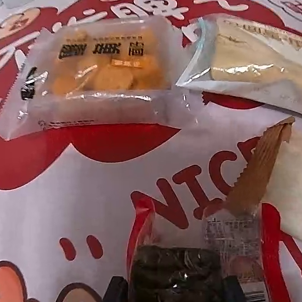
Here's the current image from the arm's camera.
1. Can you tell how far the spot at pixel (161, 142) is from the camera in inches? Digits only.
6.9
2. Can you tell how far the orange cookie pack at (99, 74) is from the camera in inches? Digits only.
6.3
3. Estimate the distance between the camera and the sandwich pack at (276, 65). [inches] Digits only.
6.5
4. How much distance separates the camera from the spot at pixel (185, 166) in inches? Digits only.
6.4
